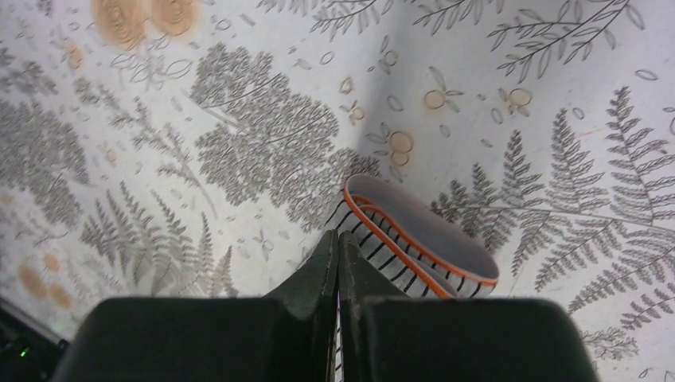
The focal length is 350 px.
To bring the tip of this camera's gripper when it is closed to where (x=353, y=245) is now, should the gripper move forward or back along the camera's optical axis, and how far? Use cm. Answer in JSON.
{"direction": "back", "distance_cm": 2.8}

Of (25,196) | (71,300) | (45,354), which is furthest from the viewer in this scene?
(45,354)

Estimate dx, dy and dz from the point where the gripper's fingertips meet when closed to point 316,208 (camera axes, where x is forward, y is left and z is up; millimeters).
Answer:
(41, 13, 11)

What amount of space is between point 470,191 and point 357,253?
72 mm

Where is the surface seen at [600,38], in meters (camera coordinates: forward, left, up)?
(0.123, -0.094, 0.056)

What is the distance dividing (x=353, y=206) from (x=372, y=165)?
22 mm

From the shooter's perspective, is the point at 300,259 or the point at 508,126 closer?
the point at 508,126

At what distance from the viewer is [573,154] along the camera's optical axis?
0.451ft

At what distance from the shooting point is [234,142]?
0.195 meters

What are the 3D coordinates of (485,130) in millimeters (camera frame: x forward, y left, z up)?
(146, -62, 28)

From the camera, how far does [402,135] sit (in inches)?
6.29

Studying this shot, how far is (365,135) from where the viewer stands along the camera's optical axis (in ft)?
0.545

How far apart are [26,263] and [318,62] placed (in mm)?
365

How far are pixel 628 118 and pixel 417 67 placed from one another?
8.2 centimetres

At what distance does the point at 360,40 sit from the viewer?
0.153 metres

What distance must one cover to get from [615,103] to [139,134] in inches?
9.86

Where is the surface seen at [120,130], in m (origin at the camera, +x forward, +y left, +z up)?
(0.225, 0.145, 0.043)

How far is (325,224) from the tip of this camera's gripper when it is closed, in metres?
0.043

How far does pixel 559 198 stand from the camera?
145mm

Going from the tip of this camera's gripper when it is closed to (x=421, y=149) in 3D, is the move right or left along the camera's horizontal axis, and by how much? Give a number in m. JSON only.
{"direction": "right", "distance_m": 0.038}

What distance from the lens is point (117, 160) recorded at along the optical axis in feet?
0.775

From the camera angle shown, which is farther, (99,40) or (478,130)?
(99,40)

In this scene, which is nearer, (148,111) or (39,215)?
(148,111)

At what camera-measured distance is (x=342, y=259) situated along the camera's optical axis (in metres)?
0.108

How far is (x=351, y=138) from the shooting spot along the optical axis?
170 mm

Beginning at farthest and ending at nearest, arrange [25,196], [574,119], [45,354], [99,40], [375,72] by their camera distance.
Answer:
1. [45,354]
2. [25,196]
3. [99,40]
4. [375,72]
5. [574,119]

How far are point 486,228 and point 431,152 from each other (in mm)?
44
